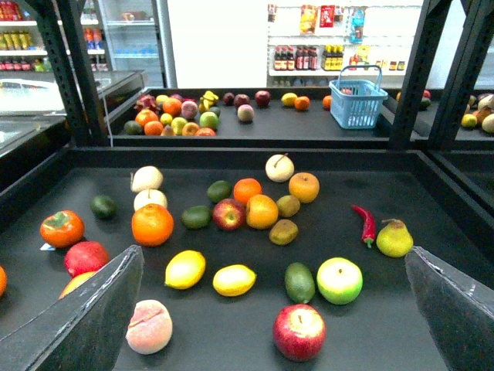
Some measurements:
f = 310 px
**Which gripper-frame move puts the fingers right at the red apple at x=299, y=328?**
right 7 centimeters, down 35 centimeters and forward 22 centimeters

